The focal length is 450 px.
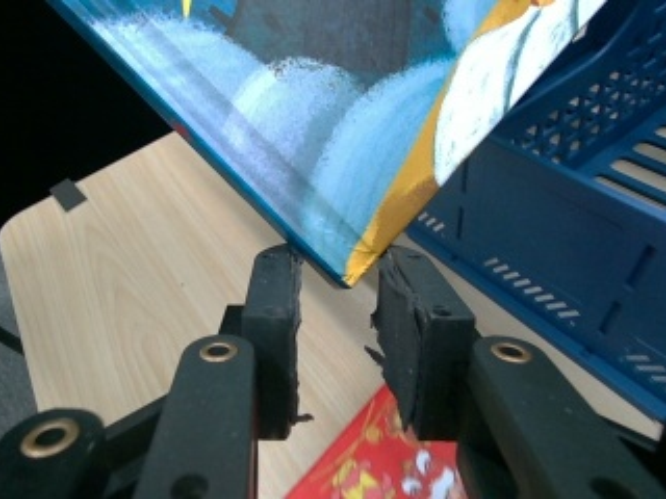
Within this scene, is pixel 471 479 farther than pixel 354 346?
No

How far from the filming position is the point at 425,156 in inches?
4.22

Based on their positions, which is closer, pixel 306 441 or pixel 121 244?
pixel 306 441

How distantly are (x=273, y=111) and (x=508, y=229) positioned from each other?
15.2 cm

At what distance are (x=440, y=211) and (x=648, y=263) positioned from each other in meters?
0.11

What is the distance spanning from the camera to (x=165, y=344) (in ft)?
0.88

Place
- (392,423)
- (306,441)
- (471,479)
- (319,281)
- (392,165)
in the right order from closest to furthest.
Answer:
1. (471,479)
2. (392,165)
3. (392,423)
4. (306,441)
5. (319,281)

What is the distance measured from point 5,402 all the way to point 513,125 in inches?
47.31

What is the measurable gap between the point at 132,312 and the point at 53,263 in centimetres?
9.8

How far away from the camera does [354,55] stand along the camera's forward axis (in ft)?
0.38

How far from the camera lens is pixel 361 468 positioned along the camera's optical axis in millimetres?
171

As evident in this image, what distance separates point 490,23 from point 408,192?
49 millimetres

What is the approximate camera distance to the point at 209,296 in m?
0.29

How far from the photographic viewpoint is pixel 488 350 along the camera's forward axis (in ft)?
0.24

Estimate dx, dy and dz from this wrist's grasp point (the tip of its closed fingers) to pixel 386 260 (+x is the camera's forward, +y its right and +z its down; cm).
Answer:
(-1.4, 1.2, -0.4)

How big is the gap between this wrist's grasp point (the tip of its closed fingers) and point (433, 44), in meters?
0.06

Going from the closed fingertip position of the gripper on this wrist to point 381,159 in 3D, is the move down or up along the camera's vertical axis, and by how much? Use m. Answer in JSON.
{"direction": "up", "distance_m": 0.028}

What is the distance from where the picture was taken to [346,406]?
0.23 meters

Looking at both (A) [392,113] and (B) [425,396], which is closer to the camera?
(B) [425,396]

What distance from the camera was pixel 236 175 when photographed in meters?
0.11

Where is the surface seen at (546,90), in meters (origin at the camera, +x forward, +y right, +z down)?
(0.228, 0.103, -0.078)

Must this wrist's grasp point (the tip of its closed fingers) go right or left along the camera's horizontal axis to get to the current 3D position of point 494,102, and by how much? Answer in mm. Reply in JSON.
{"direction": "right", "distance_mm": 38}

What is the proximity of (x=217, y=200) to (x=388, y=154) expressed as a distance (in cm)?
26.5

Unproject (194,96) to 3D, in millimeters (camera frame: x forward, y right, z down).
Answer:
(111, -35, -38)

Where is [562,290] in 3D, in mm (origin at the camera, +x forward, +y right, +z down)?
(219, 106, 19)

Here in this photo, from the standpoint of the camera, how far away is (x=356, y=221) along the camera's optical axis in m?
0.10

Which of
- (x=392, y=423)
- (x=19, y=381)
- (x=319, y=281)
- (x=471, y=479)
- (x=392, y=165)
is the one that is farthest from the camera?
(x=19, y=381)
